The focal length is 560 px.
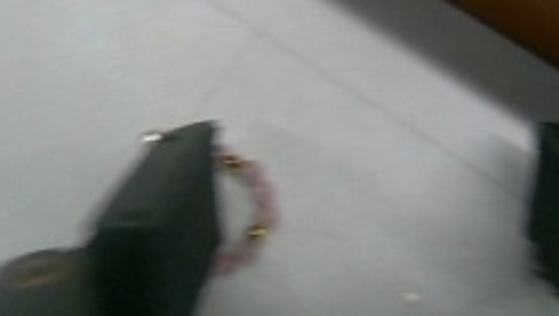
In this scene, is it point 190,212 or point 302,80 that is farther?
point 302,80

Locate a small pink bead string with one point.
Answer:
(248,210)

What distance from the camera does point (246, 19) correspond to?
11.6cm

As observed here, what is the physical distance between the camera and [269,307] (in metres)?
0.105

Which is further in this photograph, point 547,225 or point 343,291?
point 343,291

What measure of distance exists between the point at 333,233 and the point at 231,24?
0.157 feet

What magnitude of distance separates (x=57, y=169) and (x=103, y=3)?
0.036m

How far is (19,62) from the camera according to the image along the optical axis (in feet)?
0.388

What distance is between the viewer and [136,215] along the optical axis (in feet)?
0.213

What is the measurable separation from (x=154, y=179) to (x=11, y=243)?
5.4cm

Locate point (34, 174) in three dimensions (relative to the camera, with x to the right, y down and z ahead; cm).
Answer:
(-4.8, 0.3, 11.4)

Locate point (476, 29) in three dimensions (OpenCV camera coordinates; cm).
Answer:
(4.1, -2.7, 11.1)

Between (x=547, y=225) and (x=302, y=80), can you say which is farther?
(x=302, y=80)

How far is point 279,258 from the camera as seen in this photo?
0.106 metres

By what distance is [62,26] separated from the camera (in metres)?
0.119

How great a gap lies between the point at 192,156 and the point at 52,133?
49 mm

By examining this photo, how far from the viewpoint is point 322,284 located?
0.105 metres

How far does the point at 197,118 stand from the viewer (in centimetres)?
11.3
